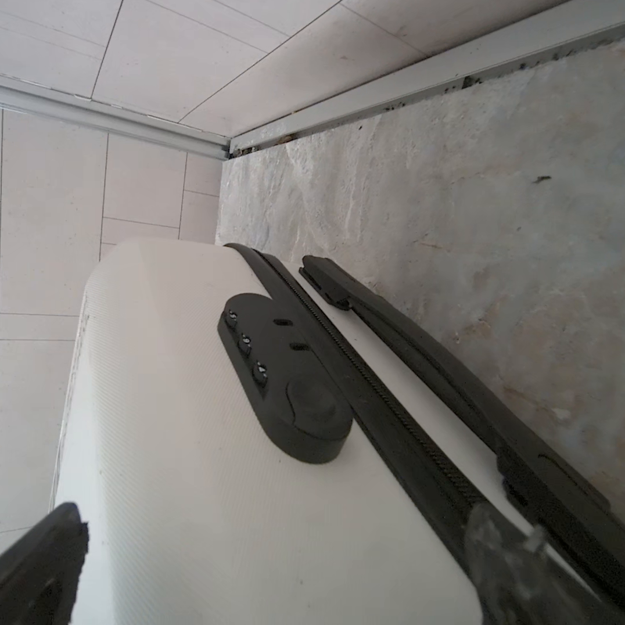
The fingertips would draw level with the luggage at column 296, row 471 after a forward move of 27 mm.
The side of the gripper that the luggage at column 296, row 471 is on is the right.
